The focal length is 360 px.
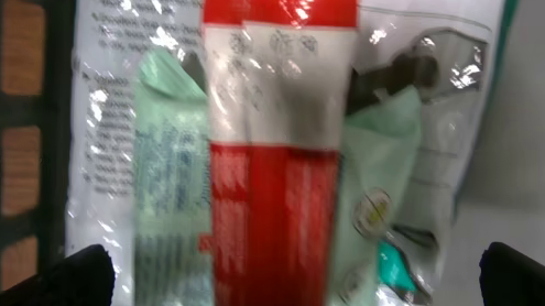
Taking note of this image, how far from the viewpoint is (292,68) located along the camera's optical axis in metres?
0.078

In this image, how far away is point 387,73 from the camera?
0.100m

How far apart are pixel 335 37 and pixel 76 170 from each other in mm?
94

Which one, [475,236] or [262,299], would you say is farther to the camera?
[475,236]

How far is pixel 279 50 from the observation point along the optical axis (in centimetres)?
7.7

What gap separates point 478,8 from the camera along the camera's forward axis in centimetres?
9.8

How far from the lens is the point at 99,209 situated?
12.3 centimetres

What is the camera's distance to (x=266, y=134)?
81 mm

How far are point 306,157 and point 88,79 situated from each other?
7.7 cm

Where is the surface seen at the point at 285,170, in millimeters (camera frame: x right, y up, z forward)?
(3, -4, 83)

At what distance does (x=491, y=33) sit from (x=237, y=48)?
0.077 meters

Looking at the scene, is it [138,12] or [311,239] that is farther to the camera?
[138,12]

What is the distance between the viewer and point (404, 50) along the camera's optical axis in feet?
0.327

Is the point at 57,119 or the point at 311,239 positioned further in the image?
the point at 57,119

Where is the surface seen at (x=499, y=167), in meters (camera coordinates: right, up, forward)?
(0.078, -0.005, 0.117)

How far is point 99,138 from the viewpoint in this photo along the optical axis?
11.9 cm

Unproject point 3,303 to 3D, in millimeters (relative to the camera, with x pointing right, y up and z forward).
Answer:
(-48, -27, 69)

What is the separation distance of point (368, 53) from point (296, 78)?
33mm

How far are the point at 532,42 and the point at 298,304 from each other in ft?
0.356

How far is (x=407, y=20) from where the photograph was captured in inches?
3.91
